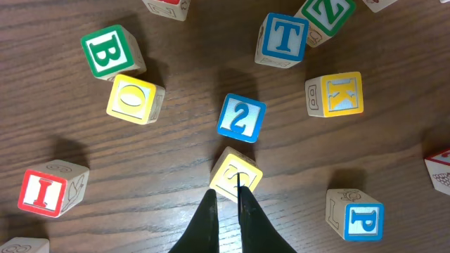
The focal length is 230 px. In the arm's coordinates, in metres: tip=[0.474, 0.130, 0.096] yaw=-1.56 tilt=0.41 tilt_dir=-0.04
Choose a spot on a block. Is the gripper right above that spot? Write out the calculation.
Block: pixel (55, 179)
Going straight down, the gripper lands at: (220, 171)
Gap right in the picture ≈ -0.119 m
Gap up in the picture ≈ -0.006 m
Picture right, in the arm's axes = (cos(yaw), sin(yaw)) = (cos(-1.56), sin(-1.56)) = (0.011, -1.000)
Picture up, in the arm's axes = (-sin(yaw), cos(yaw)) = (1.000, 0.011)
Move = gap right × picture right + gap up × picture up = -0.119 × (0.011, -1.000) + (-0.006) × (1.000, 0.011) = (-0.007, 0.119) m
Target = tip + move = (0.474, 0.130) + (-0.007, 0.119) = (0.467, 0.249) m
Distance to move = √((-0.007)² + 0.119²) = 0.119 m
Lined up (within 0.02 m)? 0.119 ≥ 0.02, so no
